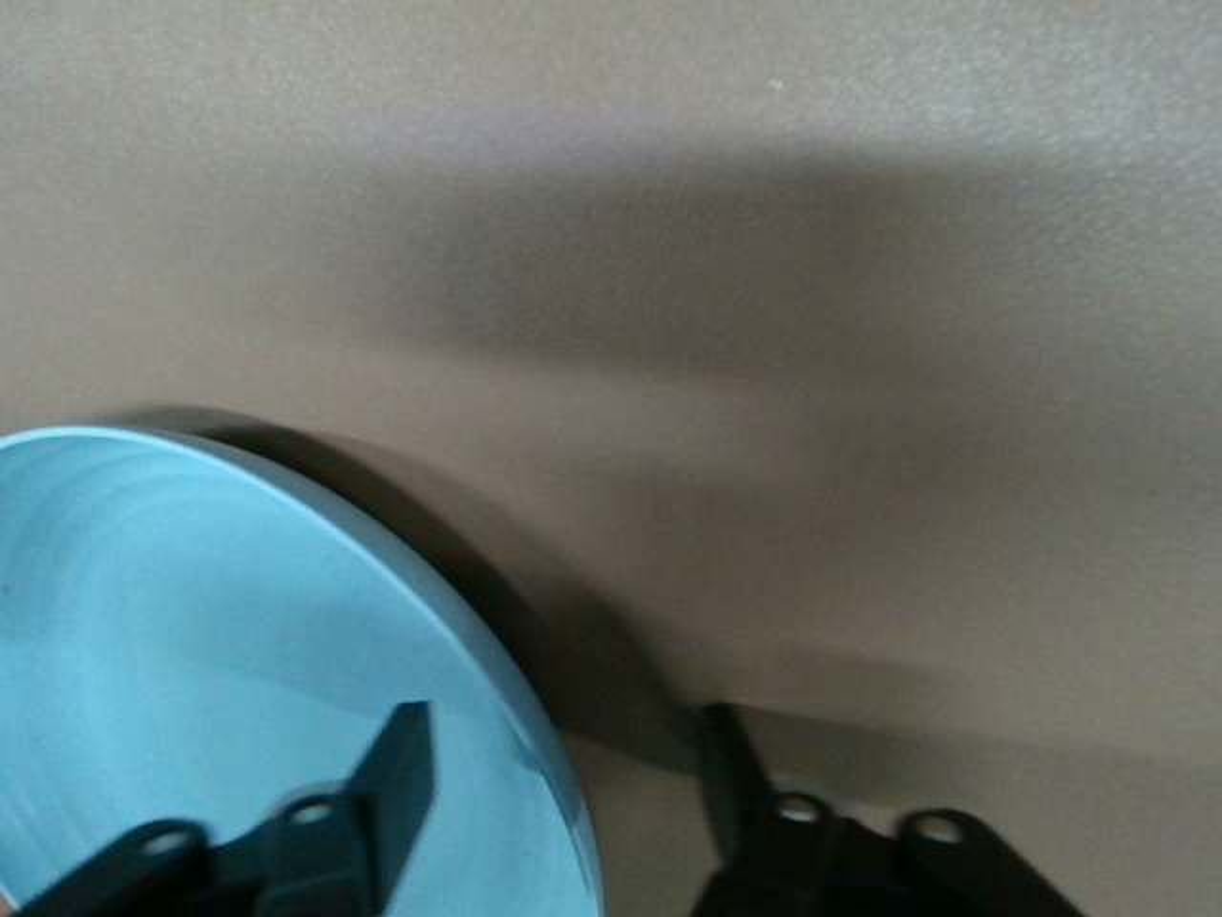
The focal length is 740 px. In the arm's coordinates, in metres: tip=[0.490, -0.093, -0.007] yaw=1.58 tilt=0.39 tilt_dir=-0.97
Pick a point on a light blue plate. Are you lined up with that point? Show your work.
Light blue plate: at (218, 629)
Where the gripper would land: (569, 725)
Error right in the image ≈ -0.098 m
Error up in the image ≈ 0.007 m
Image right, in the arm's axes = (cos(yaw), sin(yaw)) = (cos(1.58), sin(1.58)) = (-0.009, 1.000)
Image up, in the arm's axes = (-sin(yaw), cos(yaw)) = (-1.000, -0.009)
Move = error right × image right + error up × image up = -0.098 × (-0.009, 1.000) + 0.007 × (-1.000, -0.009) = (-0.006, -0.098) m
Target = tip + move = (0.490, -0.093) + (-0.006, -0.098) = (0.484, -0.191) m
Distance to move = √((-0.006)² + (-0.098)²) = 0.098 m
Lined up (within 0.02 m)? 0.098 ≥ 0.02, so no
